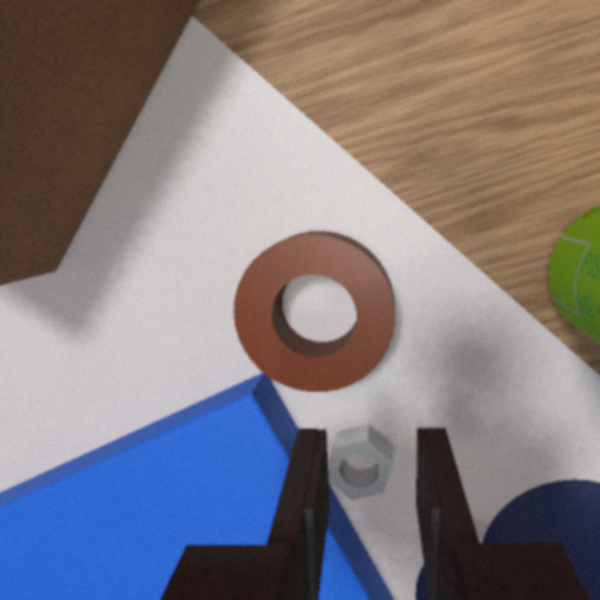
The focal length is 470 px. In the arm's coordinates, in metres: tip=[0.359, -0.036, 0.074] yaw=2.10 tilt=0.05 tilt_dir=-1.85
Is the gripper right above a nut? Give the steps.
Nut: pixel (360, 477)
Where the gripper would land: (378, 352)
Offset right in the image ≈ -0.009 m
Offset up in the image ≈ -0.062 m
Image right, in the arm's axes = (cos(yaw), sin(yaw)) = (cos(2.10), sin(2.10)) = (-0.505, 0.863)
Image up, in the arm's axes = (-sin(yaw), cos(yaw)) = (-0.863, -0.505)
Move = offset right × image right + offset up × image up = -0.009 × (-0.505, 0.863) + (-0.062) × (-0.863, -0.505) = (0.058, 0.024) m
New position = tip + move = (0.359, -0.036) + (0.058, 0.024) = (0.417, -0.012) m
Distance to move = √(0.058² + 0.024²) = 0.063 m
Lined up (within 0.02 m)? 0.063 ≥ 0.02, so no
